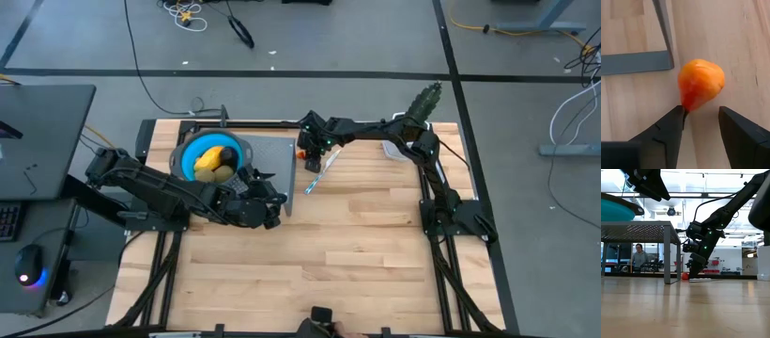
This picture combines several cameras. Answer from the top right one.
Teleop here, how wide is the small orange-red fruit seen at [700, 82] so I can set the jaws, in inches? Reply in plain English.
Roughly 1.3 inches.
What's the camera depth reading for the small orange-red fruit seen at [700, 82], in inches? Reply in plain English.
Looks like 3.7 inches.
